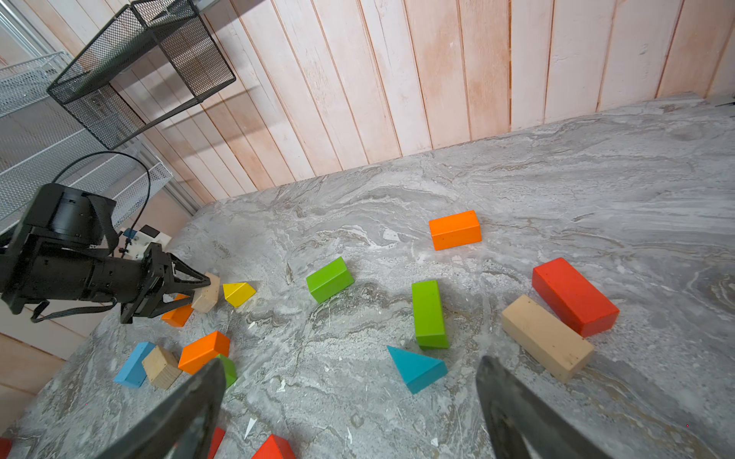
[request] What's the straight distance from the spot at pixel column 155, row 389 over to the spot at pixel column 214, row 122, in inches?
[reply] The estimated distance from the spot at pixel column 214, row 122 to the spot at pixel column 155, row 389 is 22.0 in.
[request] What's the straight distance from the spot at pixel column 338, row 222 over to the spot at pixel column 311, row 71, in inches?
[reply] The estimated distance from the spot at pixel column 311, row 71 to the spot at pixel column 338, row 222 is 11.1 in.
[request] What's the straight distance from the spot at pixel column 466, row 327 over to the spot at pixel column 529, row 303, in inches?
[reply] The estimated distance from the spot at pixel column 529, row 303 to the spot at pixel column 466, row 327 is 2.6 in.
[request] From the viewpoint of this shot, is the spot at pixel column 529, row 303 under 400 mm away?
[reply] yes
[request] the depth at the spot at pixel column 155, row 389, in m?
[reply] The estimated depth of the spot at pixel column 155, row 389 from the camera is 0.400 m.
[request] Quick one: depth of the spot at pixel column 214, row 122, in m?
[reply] The depth of the spot at pixel column 214, row 122 is 0.665 m.
